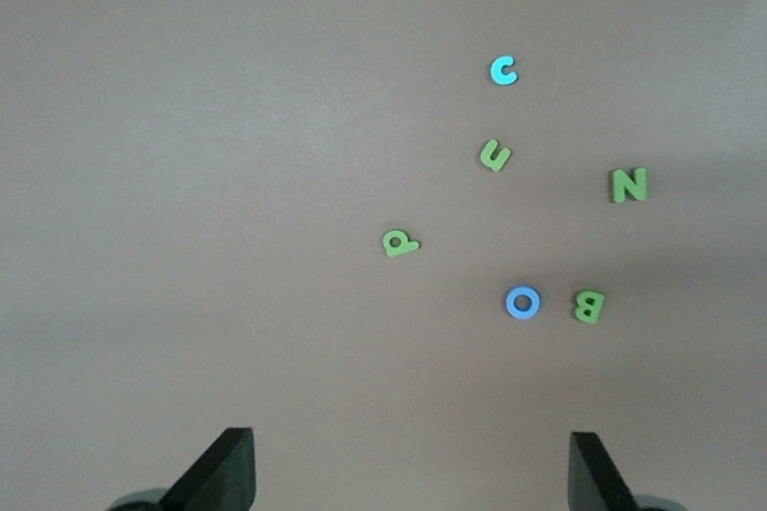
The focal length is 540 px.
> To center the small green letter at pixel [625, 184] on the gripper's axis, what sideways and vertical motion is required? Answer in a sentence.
The offset is 18.0 cm to the right and 10.0 cm up.
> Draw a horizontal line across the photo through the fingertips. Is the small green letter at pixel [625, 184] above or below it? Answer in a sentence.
The small green letter at pixel [625, 184] appears above the fingertips in the photo.
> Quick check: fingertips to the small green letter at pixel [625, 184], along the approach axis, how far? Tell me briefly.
Roughly 35.5 cm.
